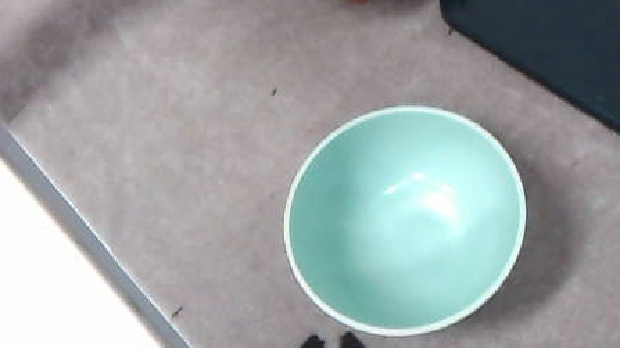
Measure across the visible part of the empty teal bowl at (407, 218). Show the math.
True span ≈ 11.8 cm
Opposite edges: (285, 221), (524, 221)
Span in pixels = 524 - 285 = 239 px
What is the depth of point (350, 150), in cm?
34.6
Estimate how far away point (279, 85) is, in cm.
42.7
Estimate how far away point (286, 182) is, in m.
0.40
